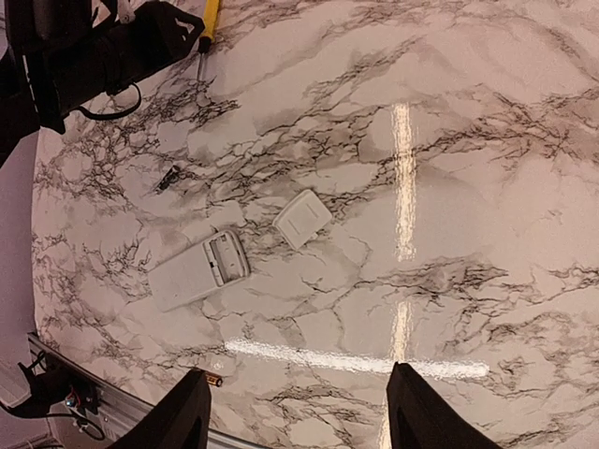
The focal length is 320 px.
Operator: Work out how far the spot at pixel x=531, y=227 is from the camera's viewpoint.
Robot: Somewhere near 0.218 m.
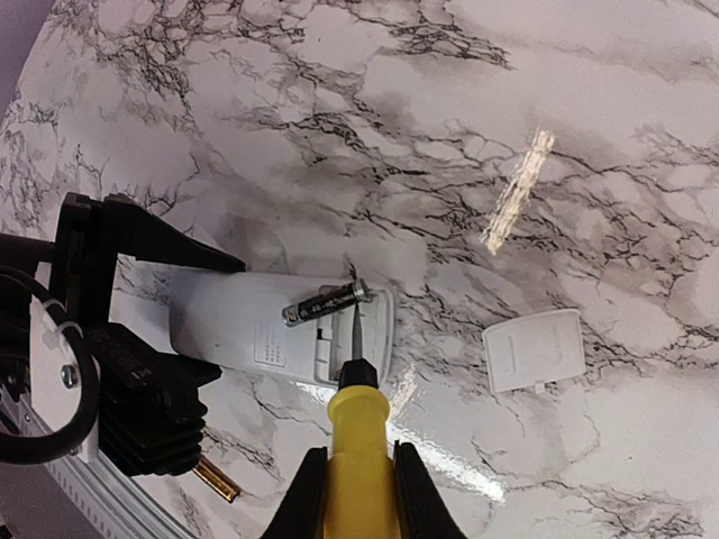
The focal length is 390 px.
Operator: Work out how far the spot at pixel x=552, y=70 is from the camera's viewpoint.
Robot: Somewhere near 0.163 m.
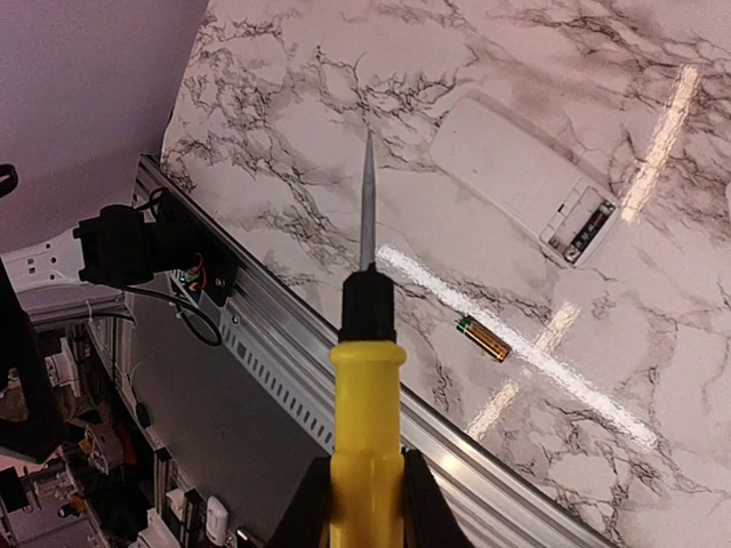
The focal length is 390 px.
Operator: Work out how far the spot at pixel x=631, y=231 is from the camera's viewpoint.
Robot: Somewhere near 0.205 m.
